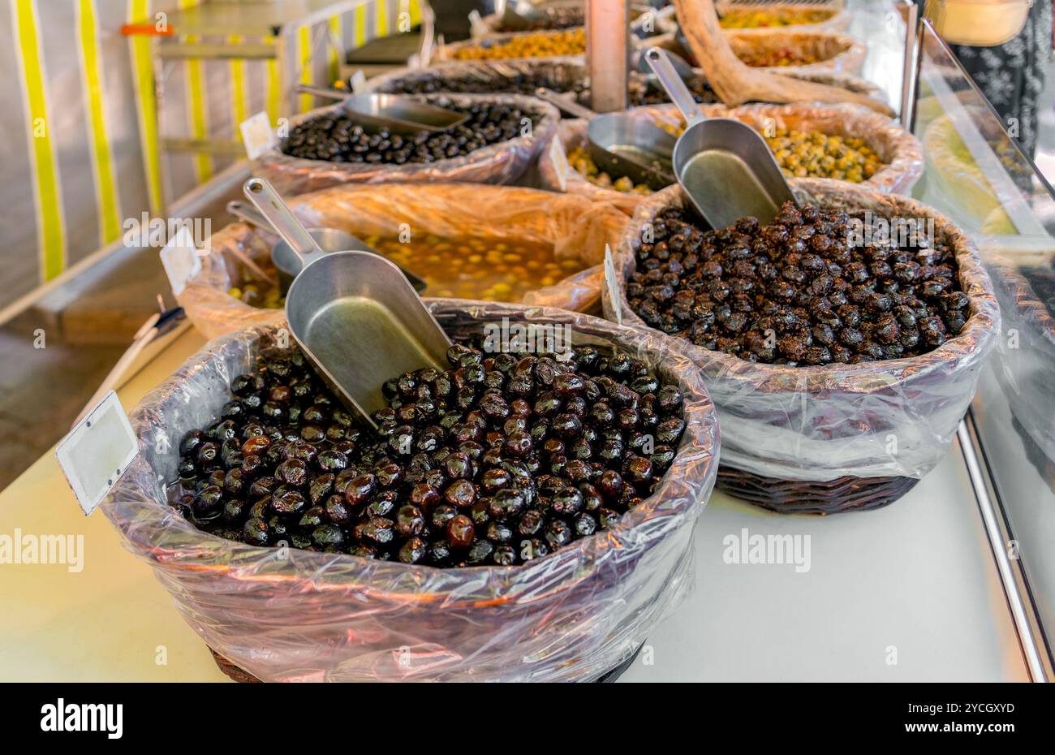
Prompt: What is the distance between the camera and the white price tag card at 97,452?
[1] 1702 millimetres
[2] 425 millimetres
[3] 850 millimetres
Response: 3

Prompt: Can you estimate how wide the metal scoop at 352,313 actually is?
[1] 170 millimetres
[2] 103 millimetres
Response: 2

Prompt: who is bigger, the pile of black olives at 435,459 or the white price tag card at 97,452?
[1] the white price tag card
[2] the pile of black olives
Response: 2

